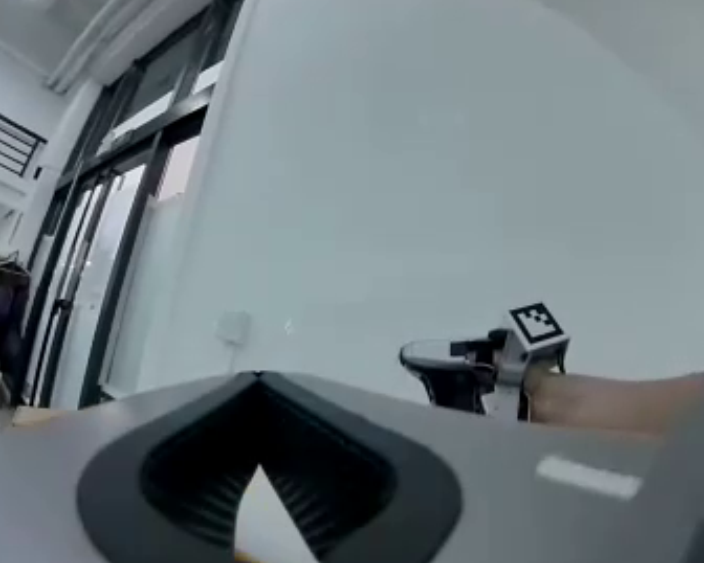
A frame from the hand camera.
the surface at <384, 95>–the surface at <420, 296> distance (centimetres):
56.1
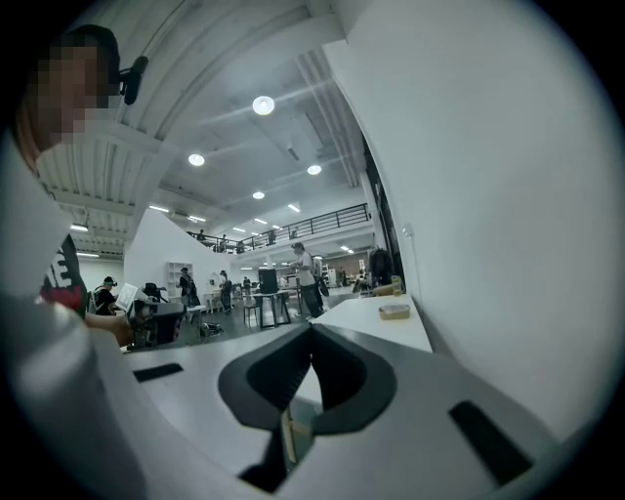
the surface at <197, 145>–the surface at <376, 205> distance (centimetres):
586.6
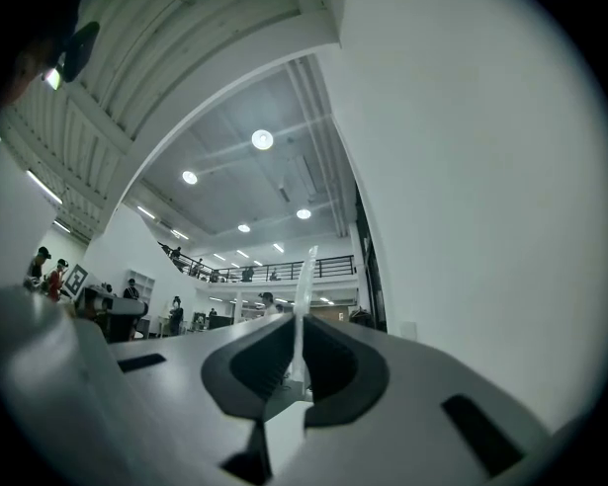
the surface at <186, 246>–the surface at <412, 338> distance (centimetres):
978.3
